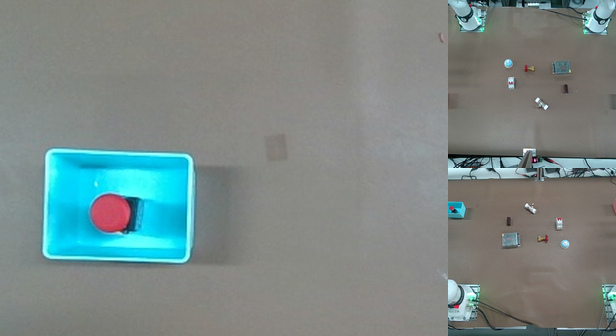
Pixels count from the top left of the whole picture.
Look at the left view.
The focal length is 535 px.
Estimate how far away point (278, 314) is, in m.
0.612
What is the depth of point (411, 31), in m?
0.618
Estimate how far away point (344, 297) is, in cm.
61.6
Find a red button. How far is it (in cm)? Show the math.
Pixel: (109, 212)
Edge pixels: (90, 213), (131, 213)
Size in the image = 131 - 90 = 41 px
Actual size ~ 4.0 cm
Depth = focal length * actual size / size in the image = 535 * 4.0 / 41 = 52.2 cm
